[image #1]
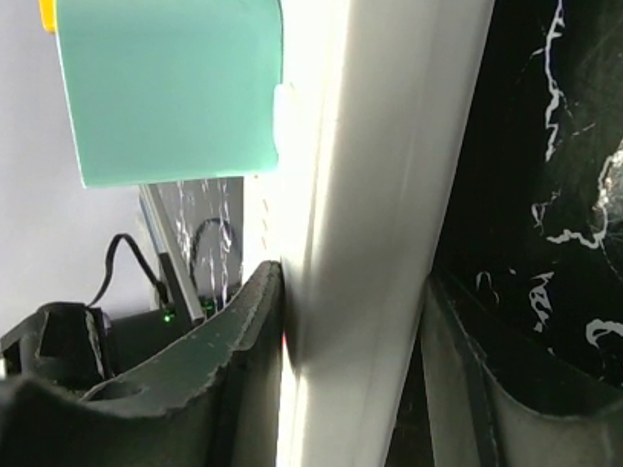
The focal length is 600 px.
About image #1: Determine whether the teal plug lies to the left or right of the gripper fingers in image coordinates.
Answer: Left
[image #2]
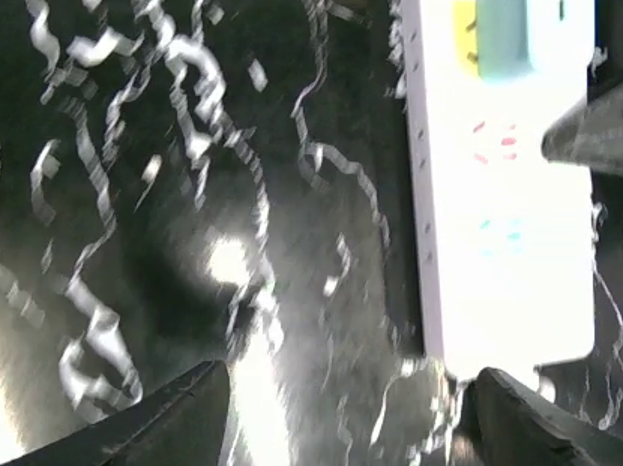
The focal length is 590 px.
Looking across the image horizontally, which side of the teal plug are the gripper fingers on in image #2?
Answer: Left
